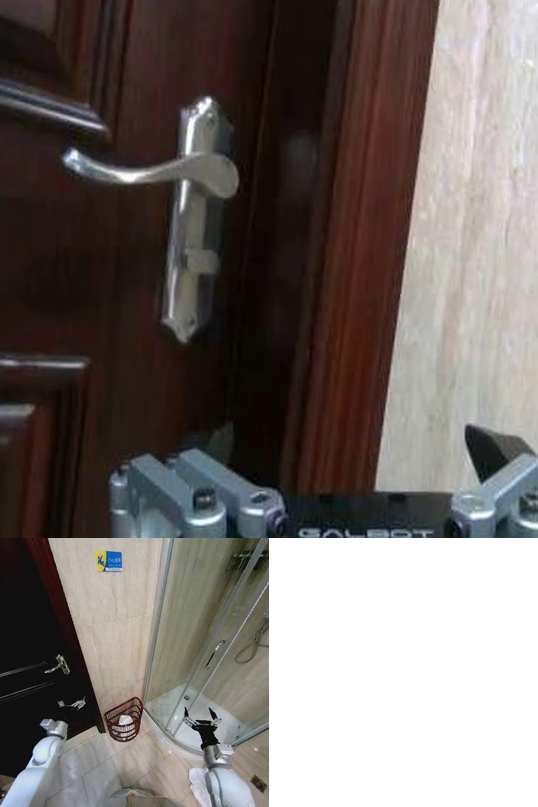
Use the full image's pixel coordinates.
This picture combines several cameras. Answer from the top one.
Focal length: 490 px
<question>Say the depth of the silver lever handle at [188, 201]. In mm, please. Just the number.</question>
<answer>402</answer>
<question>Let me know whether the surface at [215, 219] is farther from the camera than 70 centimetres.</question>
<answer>no</answer>
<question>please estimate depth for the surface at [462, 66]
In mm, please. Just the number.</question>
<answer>408</answer>
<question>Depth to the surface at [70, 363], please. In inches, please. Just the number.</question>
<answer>15.3</answer>
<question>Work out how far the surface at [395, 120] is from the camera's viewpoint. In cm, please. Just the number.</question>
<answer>35.2</answer>
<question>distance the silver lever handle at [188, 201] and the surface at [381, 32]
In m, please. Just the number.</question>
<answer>0.178</answer>
